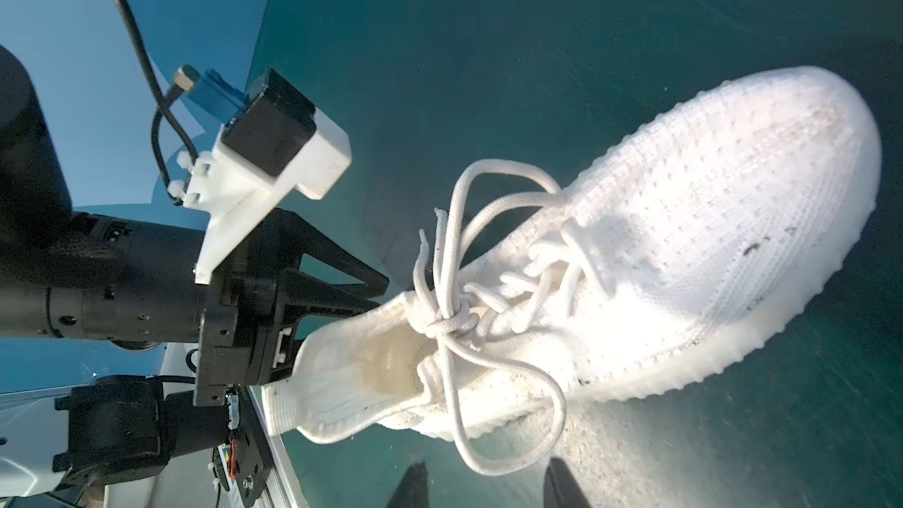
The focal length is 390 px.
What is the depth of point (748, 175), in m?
0.12
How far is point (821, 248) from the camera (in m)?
0.12
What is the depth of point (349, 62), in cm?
34.5
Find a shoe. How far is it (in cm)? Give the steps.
Position in the image: (665, 263)
Edges: (268, 426), (877, 131)
Size in the image = sqrt((877 - 268)^2 + (426 - 131)^2) = 677 px
Real size ≈ 24.5 cm
Depth = focal length * real size / size in the image = 390 * 24.5 / 677 = 14.1 cm
